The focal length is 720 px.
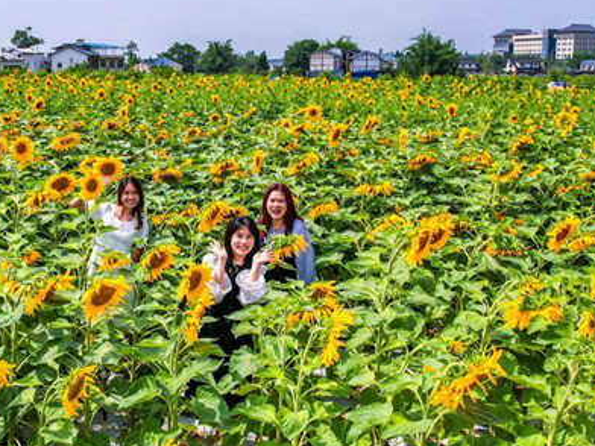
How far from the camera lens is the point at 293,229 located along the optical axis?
182 inches

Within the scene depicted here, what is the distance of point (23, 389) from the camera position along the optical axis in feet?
8.92

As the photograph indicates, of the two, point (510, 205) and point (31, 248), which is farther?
point (510, 205)

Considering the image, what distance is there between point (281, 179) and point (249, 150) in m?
2.20

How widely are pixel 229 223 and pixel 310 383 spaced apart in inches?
60.7

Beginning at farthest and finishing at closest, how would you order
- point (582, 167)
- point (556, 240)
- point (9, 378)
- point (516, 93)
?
point (516, 93), point (582, 167), point (556, 240), point (9, 378)

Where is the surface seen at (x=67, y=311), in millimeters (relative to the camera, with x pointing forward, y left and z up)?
(2772, 901, -352)

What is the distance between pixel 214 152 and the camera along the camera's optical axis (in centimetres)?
744

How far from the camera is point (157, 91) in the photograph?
47.6 ft

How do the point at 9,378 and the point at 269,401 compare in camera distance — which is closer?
the point at 9,378

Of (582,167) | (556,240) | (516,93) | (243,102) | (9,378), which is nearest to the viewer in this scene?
(9,378)

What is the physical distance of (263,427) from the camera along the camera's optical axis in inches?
113

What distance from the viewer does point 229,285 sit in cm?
417

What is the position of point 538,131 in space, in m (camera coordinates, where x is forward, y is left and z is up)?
(9.58, -2.94, 1.16)

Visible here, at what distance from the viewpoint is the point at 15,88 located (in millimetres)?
13248

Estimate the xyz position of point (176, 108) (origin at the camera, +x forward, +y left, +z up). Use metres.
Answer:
(11.85, 2.00, 1.91)

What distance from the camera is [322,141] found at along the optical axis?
7885mm

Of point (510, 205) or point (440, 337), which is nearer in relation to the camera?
point (440, 337)

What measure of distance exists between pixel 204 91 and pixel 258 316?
39.7 ft

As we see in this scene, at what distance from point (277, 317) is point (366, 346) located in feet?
4.93

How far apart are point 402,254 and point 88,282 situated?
4.56 feet

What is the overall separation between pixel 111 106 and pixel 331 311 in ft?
31.2

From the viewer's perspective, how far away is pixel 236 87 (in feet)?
52.2
